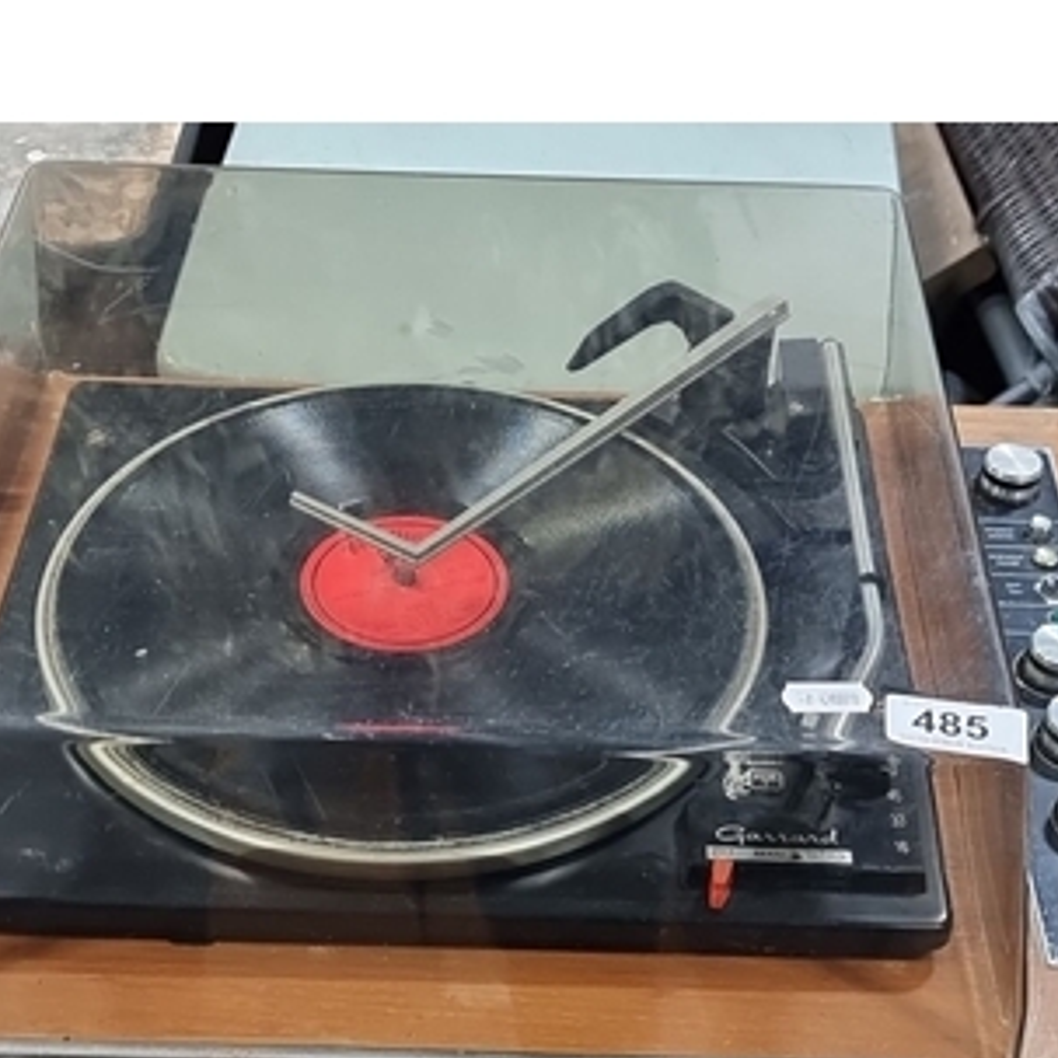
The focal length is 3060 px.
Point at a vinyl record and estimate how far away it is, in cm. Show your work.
Location: (392, 651)
Edge pixels: (36, 637), (762, 630)
Apparent span = √((762 - 36)² + (637 - 630)²) = 726 px
Real span ≈ 26.2 cm
Depth = focal length × real span / apparent span = 3060 × 26.2 / 726 = 110.4 cm
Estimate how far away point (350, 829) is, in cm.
105.9
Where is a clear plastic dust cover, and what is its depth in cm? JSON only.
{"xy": [420, 605], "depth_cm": 111.9}
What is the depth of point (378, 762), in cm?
105.3
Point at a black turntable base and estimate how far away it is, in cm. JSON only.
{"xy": [438, 686], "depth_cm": 108.0}
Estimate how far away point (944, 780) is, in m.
1.09
